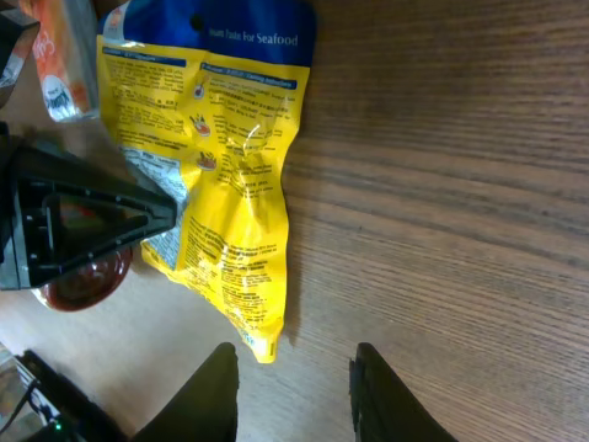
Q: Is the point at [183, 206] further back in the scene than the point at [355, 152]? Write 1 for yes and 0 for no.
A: 1
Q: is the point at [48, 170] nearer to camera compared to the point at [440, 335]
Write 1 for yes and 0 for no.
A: 0
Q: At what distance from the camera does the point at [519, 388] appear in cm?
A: 14.6 centimetres
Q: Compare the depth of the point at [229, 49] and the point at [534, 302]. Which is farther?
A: the point at [229, 49]
